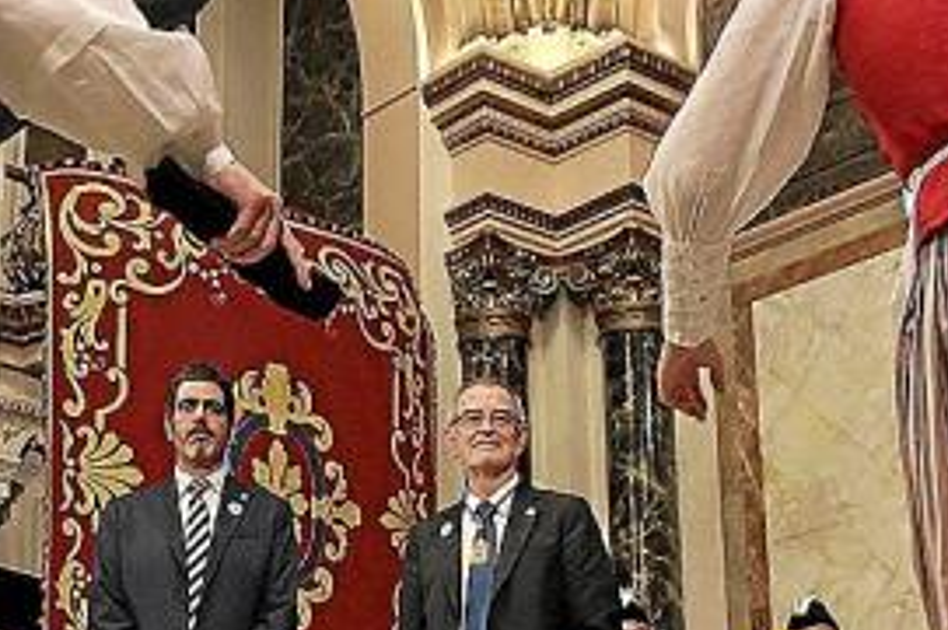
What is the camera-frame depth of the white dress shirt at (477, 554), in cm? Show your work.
Edges: (518, 476), (462, 617)
Actual size parallel to the image plane ≈ 31.4 cm
Apparent size = √((518 − 462)² + (617 − 476)²) = 152 px
Focal length ≈ 2010 px
Depth = focal length × actual size / apparent size = 2010 × 31.4 / 152 = 415.2 cm
